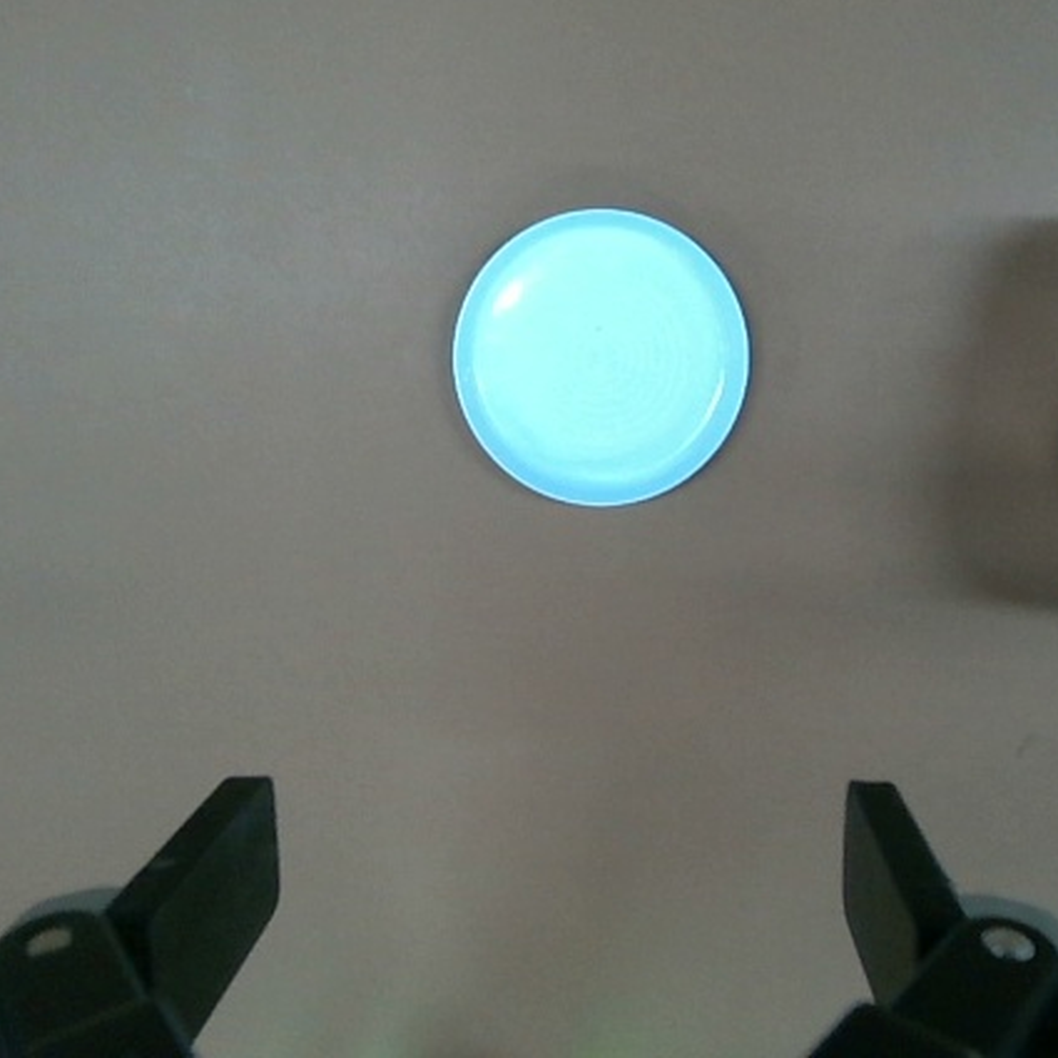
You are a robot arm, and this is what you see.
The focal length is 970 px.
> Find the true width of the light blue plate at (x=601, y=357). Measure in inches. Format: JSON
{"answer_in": 7.4}
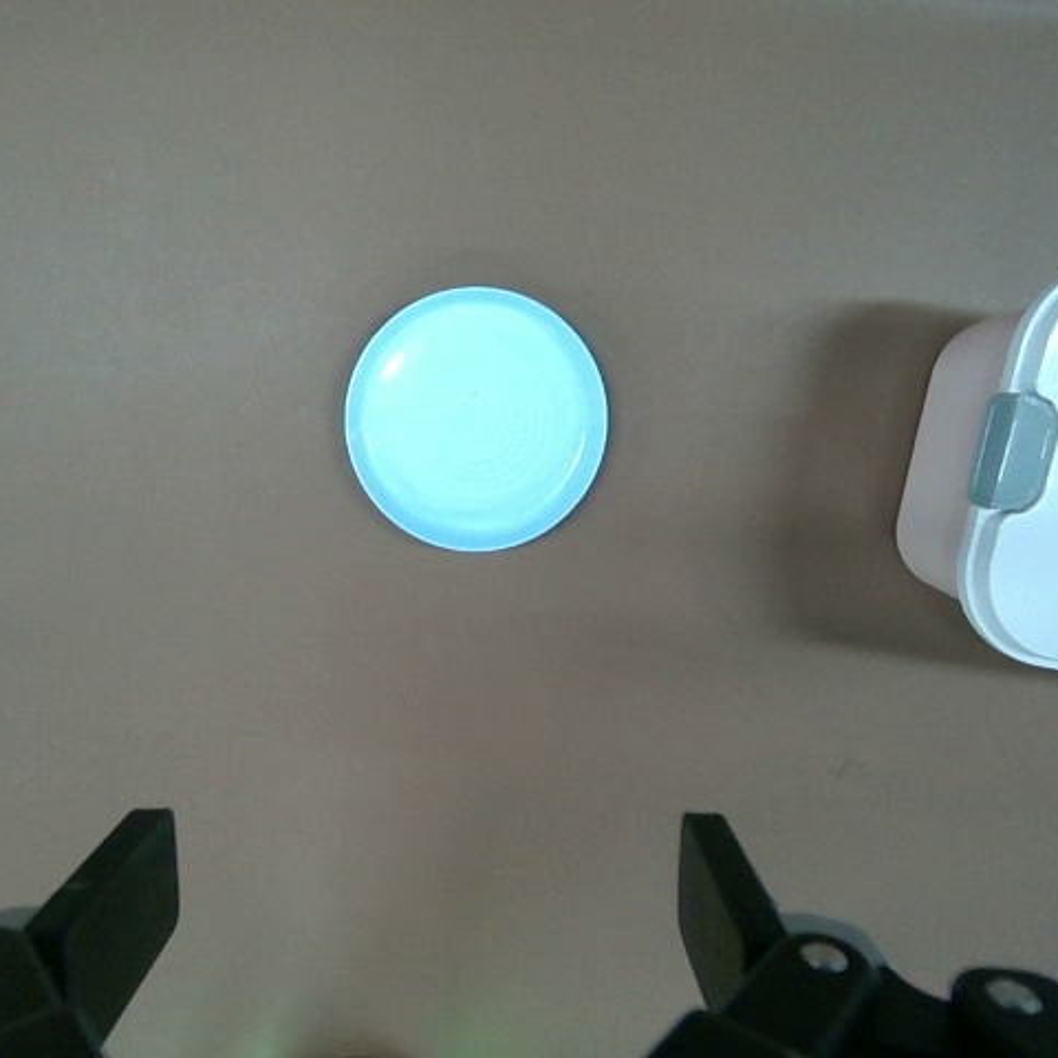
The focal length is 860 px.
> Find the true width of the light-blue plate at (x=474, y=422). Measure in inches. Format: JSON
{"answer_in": 7.4}
